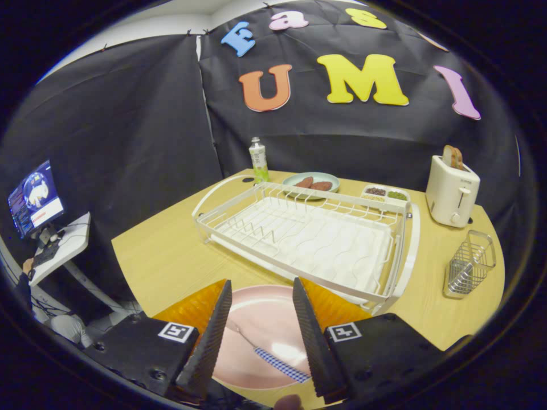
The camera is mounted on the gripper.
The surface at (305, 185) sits 67 cm from the camera.
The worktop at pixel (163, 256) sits 35 cm from the camera.
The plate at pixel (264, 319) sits 20 cm from the camera.
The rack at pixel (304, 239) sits 36 cm from the camera.
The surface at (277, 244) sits 35 cm from the camera.
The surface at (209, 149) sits 101 cm from the camera.
